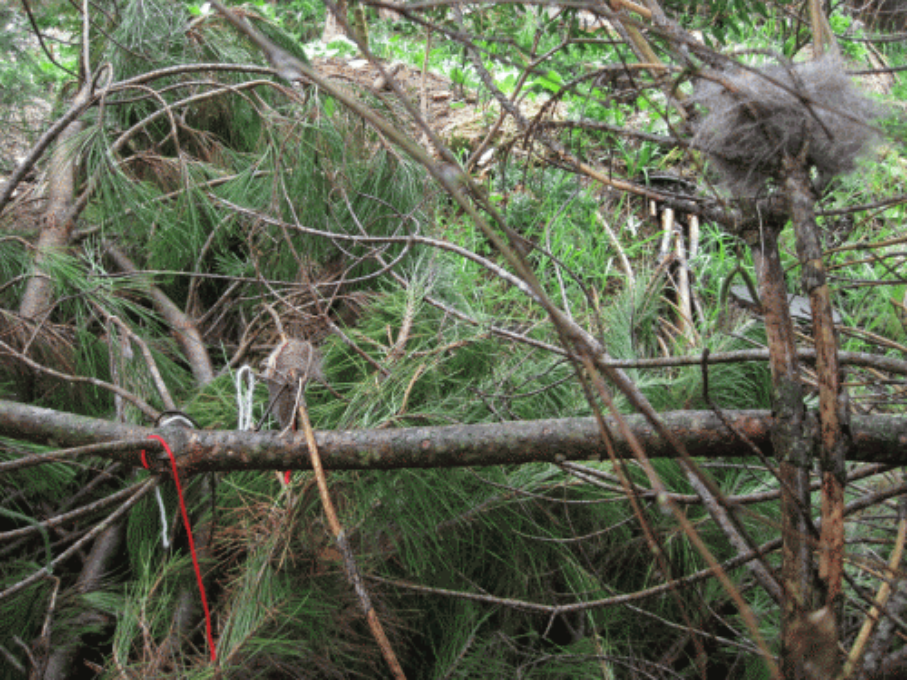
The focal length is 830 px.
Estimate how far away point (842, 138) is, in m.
0.520
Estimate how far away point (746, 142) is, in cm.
53.5
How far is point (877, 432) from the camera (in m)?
0.548
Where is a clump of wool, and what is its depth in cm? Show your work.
Location: (784, 122)
Endpoints: (695, 133), (884, 109)
Size in pixels = sqrt((884 - 695)^2 + (133 - 109)^2) = 191 px
Actual size: about 12.2 cm
Distance = focal length * actual size / size in pixels = 830 * 12.2 / 191 = 53.0 cm
